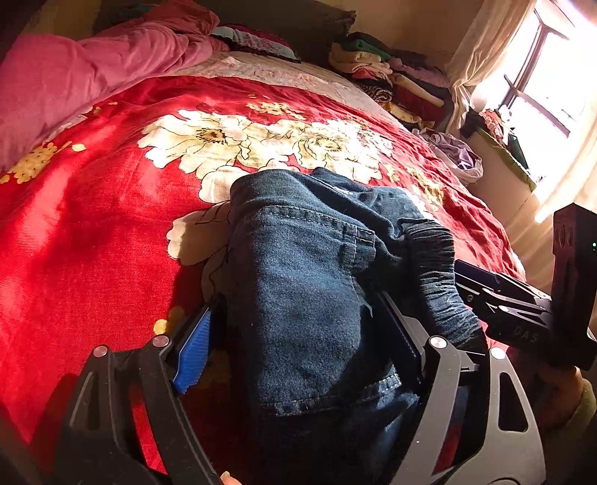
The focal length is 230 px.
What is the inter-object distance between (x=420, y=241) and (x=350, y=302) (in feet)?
0.210

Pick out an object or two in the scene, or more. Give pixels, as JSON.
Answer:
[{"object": "sunlit window", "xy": [549, 75]}, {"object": "red floral blanket", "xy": [93, 223]}]

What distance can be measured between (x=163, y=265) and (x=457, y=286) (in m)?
0.195

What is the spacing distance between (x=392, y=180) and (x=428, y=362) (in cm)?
27.6

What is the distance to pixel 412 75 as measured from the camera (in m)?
1.224

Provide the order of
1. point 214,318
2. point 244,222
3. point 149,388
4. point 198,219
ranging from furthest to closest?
point 198,219 → point 244,222 → point 214,318 → point 149,388

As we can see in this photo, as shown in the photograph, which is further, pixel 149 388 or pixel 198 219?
pixel 198 219

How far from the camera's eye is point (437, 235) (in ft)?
0.422

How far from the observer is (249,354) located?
0.276 feet

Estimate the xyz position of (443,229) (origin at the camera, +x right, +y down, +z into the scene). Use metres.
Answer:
(0.096, -0.006, 0.131)

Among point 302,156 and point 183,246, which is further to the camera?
point 302,156

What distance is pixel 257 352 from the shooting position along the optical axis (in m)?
0.083

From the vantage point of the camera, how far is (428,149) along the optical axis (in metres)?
0.530

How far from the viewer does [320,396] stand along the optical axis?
0.241ft

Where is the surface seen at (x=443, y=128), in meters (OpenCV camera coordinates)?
(1.160, -0.875, 1.408)

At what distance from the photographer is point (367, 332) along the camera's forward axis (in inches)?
3.75

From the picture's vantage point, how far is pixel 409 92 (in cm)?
126.5

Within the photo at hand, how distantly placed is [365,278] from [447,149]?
162.7 cm
